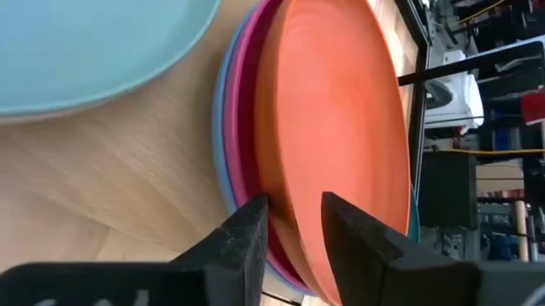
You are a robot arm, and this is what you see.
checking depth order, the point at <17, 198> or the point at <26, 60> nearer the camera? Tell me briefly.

The point at <26, 60>.

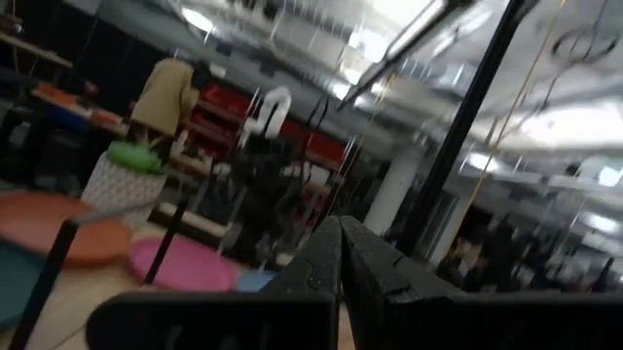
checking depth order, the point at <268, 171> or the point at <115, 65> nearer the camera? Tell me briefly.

The point at <268, 171>.

